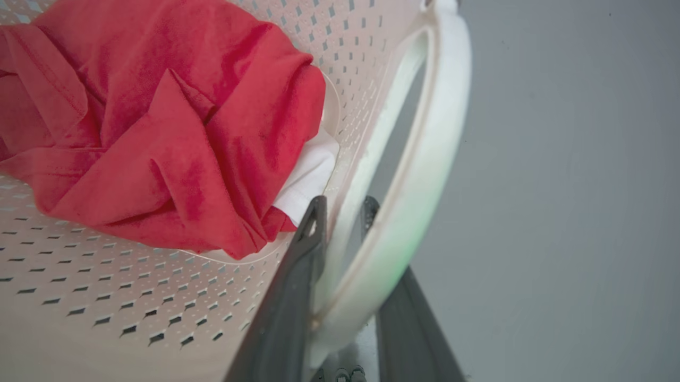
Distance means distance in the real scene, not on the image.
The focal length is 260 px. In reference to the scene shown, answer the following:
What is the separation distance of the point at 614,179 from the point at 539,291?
230 mm

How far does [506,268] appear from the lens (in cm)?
35.8

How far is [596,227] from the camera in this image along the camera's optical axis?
37.8 centimetres

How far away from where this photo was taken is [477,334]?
1.158ft

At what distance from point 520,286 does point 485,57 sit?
1.194 feet

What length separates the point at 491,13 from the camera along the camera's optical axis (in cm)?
44.0

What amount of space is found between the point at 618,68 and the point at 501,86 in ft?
0.83

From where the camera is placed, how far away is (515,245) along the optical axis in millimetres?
361

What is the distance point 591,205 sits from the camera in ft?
1.26

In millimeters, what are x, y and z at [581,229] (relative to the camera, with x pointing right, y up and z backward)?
(364, -61, -375)

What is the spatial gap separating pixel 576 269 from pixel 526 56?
0.35 meters

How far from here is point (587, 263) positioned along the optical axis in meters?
0.37

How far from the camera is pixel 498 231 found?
0.36 metres

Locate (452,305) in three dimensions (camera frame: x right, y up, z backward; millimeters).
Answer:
(157, -159, -352)

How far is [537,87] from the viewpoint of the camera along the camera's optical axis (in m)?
0.43

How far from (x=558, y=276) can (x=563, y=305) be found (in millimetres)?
43

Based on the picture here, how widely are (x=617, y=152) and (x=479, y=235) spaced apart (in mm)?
303

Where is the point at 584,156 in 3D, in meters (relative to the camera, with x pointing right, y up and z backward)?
(0.393, 0.052, -0.401)
